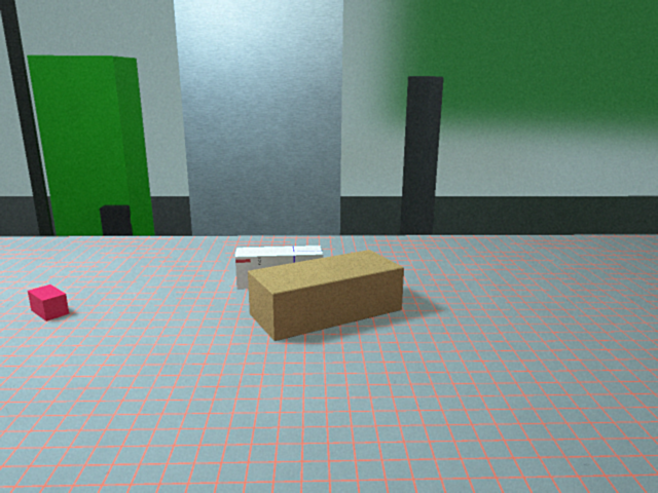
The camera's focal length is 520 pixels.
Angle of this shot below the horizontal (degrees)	18
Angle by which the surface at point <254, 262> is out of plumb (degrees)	0
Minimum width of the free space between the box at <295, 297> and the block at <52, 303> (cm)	17.9
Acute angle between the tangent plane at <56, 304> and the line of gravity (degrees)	0
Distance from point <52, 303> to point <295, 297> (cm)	24.0
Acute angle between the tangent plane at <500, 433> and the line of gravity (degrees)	90
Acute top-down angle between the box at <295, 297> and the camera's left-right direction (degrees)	29
